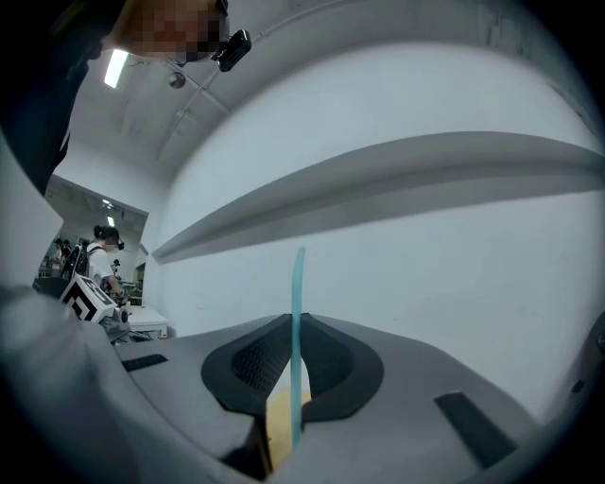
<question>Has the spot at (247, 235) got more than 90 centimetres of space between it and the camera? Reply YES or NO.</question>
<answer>NO</answer>
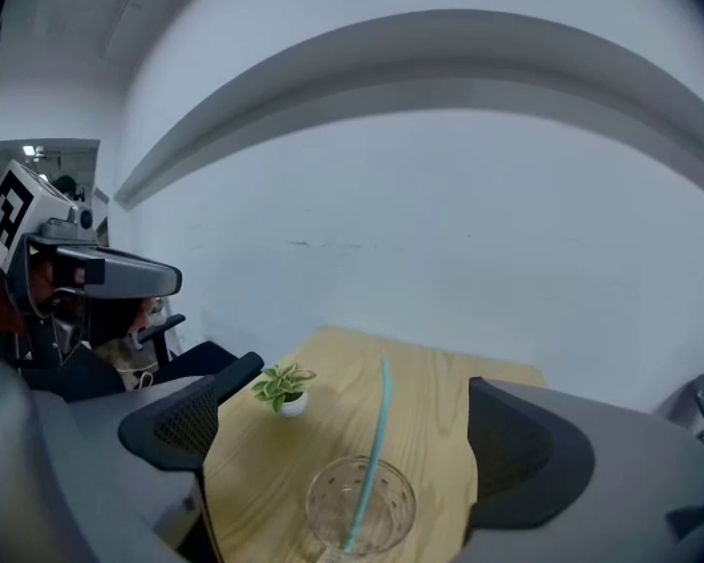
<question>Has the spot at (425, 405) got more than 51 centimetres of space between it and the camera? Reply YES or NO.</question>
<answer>NO</answer>
